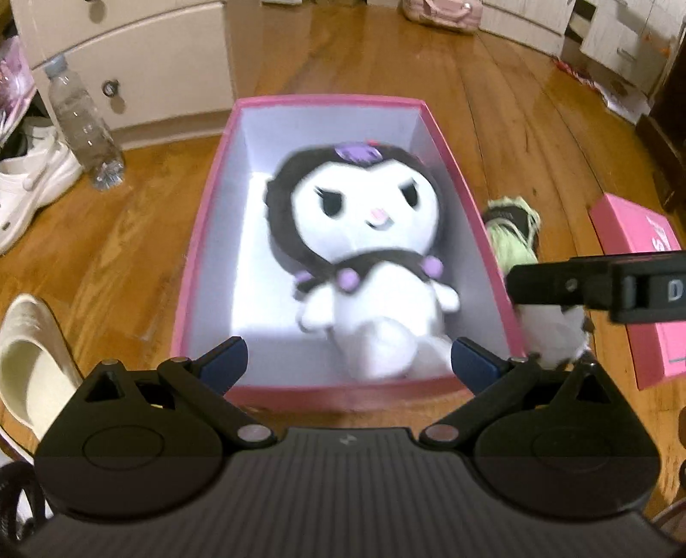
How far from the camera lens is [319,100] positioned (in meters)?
0.300

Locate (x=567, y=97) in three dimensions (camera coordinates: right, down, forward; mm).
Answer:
(656, -499, 679)

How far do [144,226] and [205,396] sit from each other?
13.46 inches

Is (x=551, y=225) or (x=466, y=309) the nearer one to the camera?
(x=466, y=309)

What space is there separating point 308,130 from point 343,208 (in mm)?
161

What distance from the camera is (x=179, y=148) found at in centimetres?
41.3

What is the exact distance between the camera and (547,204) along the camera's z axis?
0.396 metres

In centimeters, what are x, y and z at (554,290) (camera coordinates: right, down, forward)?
(8.2, 1.0, 10.7)

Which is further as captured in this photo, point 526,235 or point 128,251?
point 128,251

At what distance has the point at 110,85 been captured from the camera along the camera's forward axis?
28.1 centimetres

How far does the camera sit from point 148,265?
0.304 metres

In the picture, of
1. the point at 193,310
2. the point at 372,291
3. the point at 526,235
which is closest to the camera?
the point at 193,310

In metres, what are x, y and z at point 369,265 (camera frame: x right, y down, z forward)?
(0.016, 0.000, 0.218)

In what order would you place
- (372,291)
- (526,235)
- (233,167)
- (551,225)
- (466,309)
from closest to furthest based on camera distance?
(372,291) → (466,309) → (526,235) → (233,167) → (551,225)

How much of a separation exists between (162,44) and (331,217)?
32.2 centimetres

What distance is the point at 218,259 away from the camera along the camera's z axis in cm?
24.0

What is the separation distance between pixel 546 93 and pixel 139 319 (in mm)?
991

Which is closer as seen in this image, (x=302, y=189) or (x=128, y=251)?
(x=302, y=189)

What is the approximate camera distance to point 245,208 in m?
0.344

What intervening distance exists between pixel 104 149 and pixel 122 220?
113 mm

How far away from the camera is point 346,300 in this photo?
21.3cm

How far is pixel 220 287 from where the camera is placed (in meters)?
0.246

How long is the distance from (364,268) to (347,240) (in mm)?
23
